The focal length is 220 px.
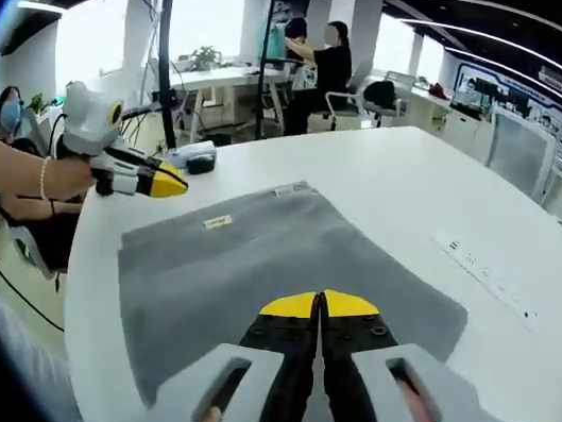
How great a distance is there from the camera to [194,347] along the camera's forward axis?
18.6 cm

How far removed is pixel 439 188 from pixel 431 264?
0.845 ft

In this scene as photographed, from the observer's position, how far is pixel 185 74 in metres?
2.15

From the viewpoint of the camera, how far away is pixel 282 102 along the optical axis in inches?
82.25

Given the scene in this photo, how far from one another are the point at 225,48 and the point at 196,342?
15.683 feet

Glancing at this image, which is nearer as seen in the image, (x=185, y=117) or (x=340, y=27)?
(x=340, y=27)

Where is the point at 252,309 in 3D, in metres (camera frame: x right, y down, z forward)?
(-0.033, 0.106, 0.225)

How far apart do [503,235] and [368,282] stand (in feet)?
1.20

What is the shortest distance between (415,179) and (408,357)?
0.51 meters

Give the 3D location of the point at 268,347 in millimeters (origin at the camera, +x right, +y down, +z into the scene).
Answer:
(-6, 47, 68)

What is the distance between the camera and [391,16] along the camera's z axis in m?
3.22

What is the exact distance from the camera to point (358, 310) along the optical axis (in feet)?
0.29

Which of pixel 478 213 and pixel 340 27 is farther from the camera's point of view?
pixel 340 27

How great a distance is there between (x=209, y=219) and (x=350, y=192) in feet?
0.83

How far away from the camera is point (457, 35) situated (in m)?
3.01

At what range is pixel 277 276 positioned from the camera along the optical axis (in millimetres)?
260

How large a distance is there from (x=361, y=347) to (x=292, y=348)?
2.3 centimetres

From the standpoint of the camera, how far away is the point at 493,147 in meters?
0.72

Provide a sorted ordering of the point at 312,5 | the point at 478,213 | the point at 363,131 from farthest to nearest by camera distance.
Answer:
the point at 312,5
the point at 363,131
the point at 478,213

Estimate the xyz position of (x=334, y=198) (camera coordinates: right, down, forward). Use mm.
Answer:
(94, -22, 390)

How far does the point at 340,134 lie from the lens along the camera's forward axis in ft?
2.13

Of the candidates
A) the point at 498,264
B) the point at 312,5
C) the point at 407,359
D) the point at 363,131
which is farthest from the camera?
the point at 312,5
